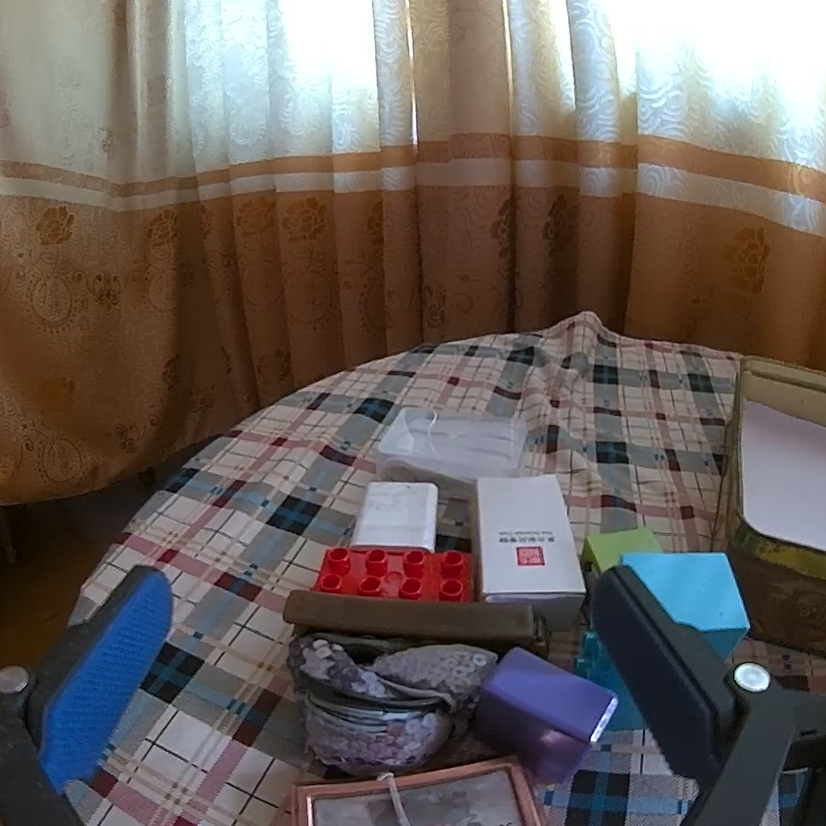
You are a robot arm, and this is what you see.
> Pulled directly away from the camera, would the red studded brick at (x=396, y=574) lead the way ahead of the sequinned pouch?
yes
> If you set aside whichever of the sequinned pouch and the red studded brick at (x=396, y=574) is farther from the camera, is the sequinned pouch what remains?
yes
